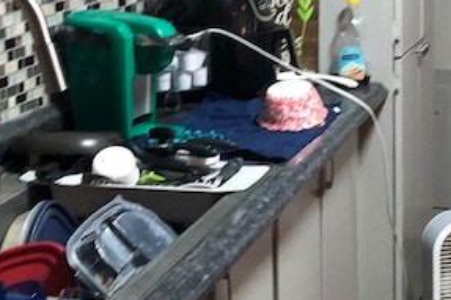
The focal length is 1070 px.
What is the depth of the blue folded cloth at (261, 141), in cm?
233.6
